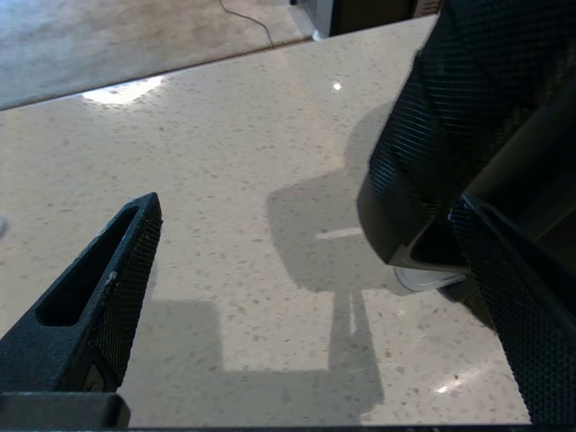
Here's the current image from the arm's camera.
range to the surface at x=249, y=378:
189 millimetres.
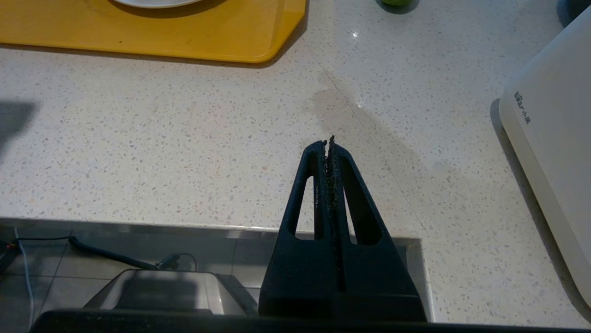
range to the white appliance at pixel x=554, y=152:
244 millimetres.
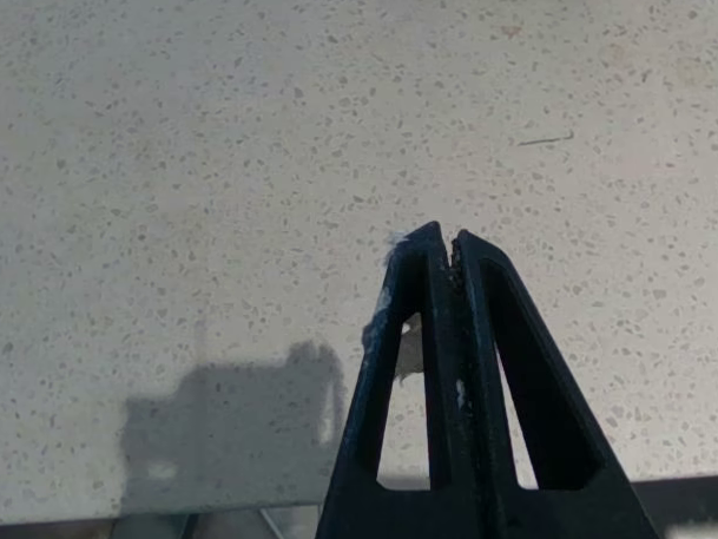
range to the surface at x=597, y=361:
319 millimetres.
